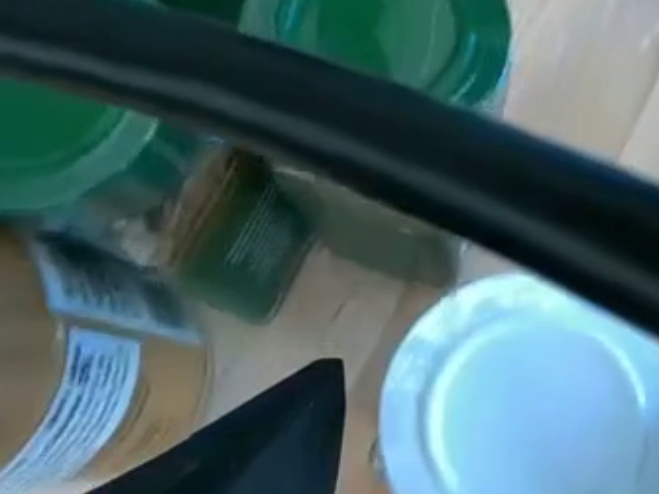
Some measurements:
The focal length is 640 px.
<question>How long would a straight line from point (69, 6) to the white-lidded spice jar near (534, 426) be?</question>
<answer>6.9 centimeters</answer>
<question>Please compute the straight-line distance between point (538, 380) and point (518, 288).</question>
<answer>1.3 centimeters</answer>
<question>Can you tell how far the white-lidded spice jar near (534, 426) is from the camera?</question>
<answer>8.1 centimeters</answer>
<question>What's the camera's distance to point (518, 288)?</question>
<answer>8.8 centimeters</answer>
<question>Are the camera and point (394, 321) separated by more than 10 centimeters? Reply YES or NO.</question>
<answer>YES</answer>
